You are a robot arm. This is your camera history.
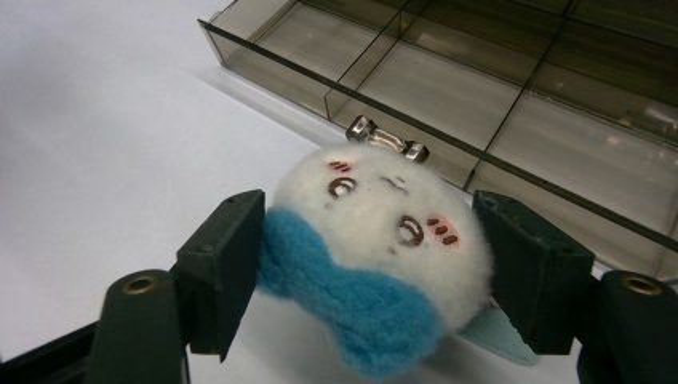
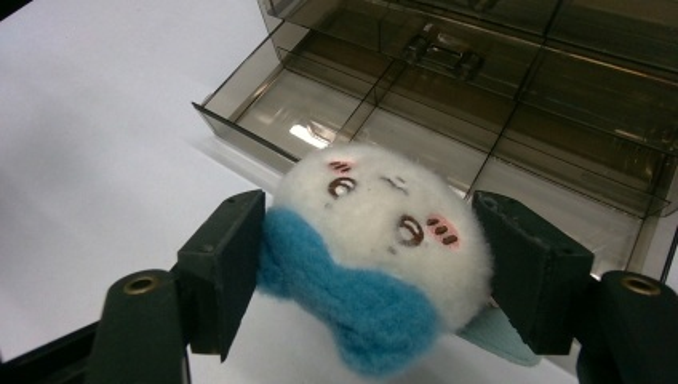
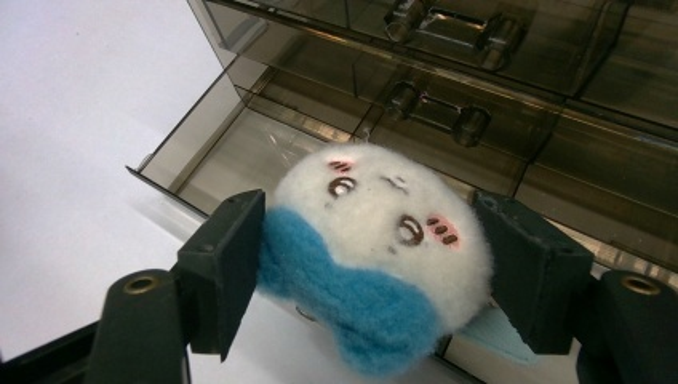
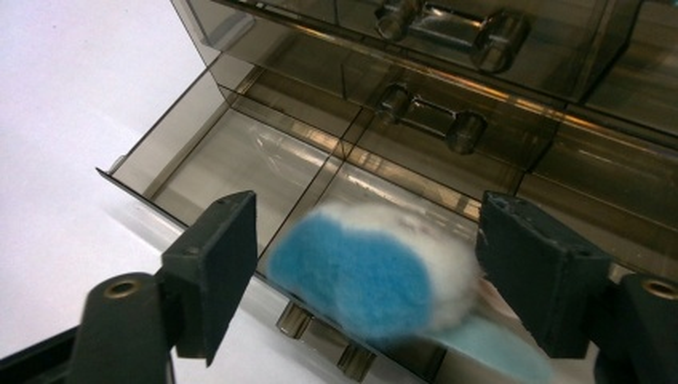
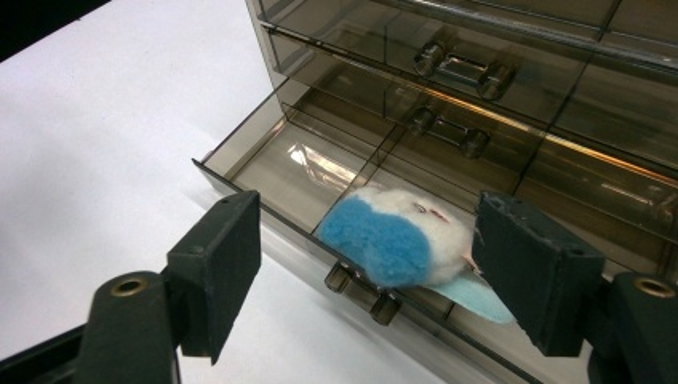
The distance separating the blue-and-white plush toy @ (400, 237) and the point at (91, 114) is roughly 26 cm.
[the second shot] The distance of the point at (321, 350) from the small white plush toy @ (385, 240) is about 10 cm.
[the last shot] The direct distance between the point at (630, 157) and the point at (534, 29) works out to 5 cm.
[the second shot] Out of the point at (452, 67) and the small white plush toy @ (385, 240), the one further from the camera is the point at (452, 67).
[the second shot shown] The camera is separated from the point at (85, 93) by 25 cm.
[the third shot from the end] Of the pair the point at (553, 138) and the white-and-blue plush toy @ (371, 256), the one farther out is the point at (553, 138).
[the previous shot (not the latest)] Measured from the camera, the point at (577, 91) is 8 cm away.
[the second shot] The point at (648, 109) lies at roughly 13 cm from the camera.
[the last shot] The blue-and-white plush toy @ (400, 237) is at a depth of 13 cm.
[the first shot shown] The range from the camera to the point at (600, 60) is 17 cm.
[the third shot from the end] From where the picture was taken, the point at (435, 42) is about 9 cm away.
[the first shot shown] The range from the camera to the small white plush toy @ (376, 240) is 7 cm.
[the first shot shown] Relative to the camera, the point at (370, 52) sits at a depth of 19 cm.
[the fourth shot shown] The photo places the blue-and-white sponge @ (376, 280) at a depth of 7 cm.
